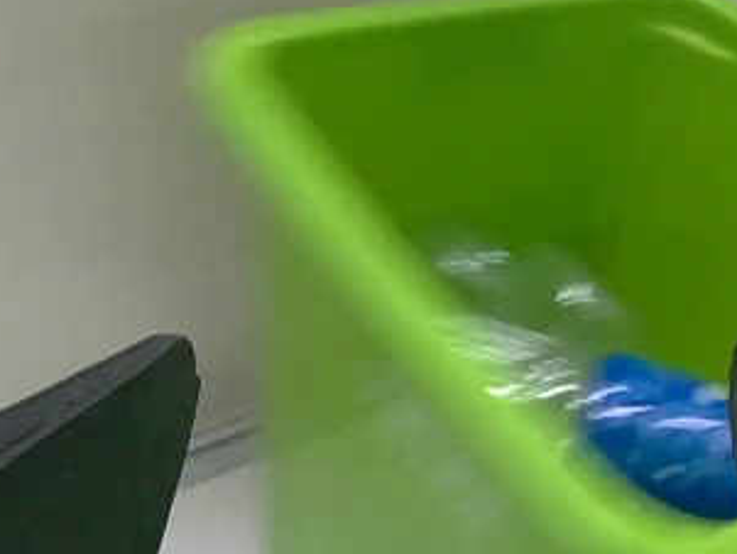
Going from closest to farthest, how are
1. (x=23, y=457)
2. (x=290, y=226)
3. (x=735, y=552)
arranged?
1. (x=23, y=457)
2. (x=735, y=552)
3. (x=290, y=226)

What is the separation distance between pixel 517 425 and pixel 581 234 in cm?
34.6

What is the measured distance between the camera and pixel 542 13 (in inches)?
18.23

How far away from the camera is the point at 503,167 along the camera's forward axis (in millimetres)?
510

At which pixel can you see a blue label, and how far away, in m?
[657, 427], 0.338 m

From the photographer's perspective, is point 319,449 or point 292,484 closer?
point 319,449

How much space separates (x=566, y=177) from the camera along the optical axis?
1.777 feet

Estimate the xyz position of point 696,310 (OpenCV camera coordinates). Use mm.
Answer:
(190, 19, 539)

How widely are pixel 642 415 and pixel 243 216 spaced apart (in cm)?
32.9

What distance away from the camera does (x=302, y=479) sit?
0.450 m

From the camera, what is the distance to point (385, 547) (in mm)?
376

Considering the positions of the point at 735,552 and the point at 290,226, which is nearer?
the point at 735,552

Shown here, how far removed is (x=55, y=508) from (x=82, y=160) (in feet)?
1.441

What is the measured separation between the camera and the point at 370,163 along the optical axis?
0.456m

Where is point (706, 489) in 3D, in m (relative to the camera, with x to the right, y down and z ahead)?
(0.119, 0.075, 0.328)

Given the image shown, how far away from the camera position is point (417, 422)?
1.015 feet

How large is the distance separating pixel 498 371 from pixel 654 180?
319 millimetres

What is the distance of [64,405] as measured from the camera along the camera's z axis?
11.7 centimetres
